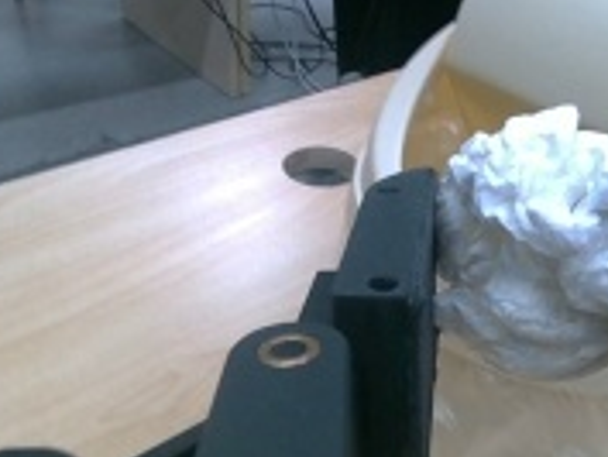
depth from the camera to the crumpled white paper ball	8.7 cm.
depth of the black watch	No black watch visible.
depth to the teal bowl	Teal bowl not found.
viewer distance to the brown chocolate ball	Not visible.
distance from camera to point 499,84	20.0 cm.
